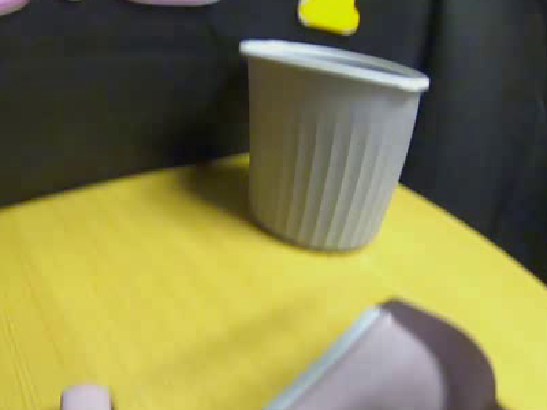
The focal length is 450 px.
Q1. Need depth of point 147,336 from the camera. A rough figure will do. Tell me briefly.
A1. The distance between the lens and point 147,336 is 15 inches.

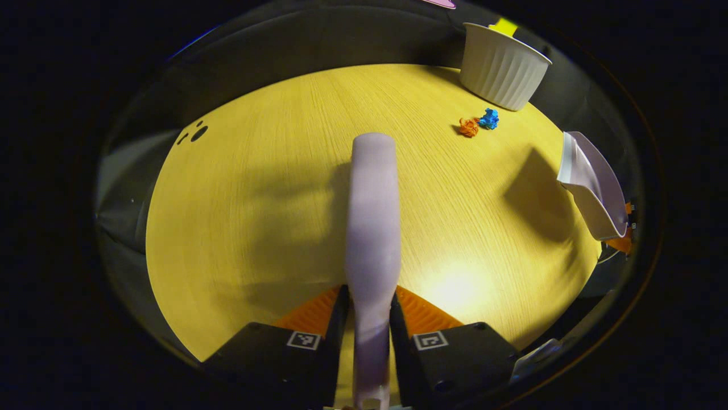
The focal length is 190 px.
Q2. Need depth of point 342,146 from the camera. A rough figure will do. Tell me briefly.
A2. The distance between the lens and point 342,146 is 8 inches.

